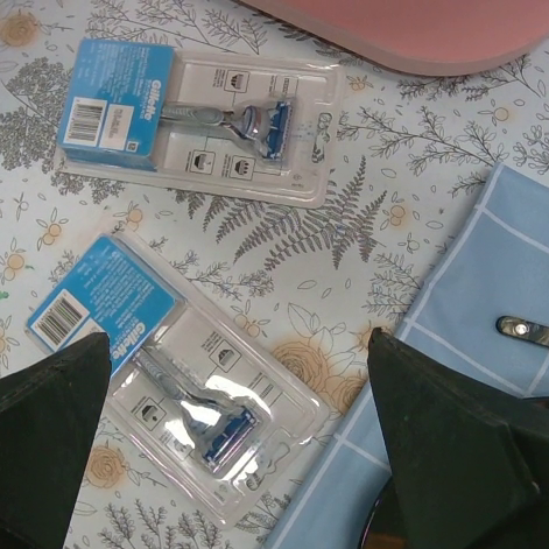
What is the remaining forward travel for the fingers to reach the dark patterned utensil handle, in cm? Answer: 7 centimetres
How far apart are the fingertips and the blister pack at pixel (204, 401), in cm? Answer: 15 centimetres
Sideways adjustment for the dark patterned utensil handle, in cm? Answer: right: 17 centimetres
